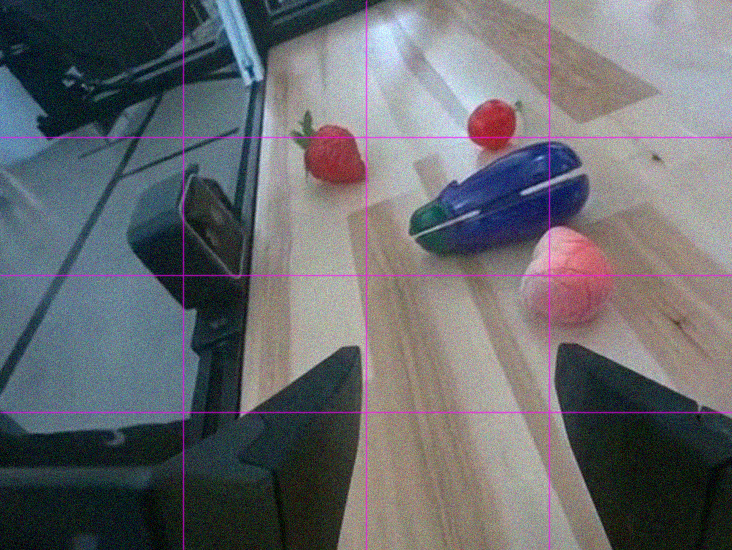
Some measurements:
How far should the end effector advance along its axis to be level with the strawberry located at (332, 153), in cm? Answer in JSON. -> {"answer_cm": 18.5}
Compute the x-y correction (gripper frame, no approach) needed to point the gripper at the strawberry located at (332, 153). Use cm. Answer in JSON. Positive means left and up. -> {"left_cm": 5.6, "up_cm": 2.3}
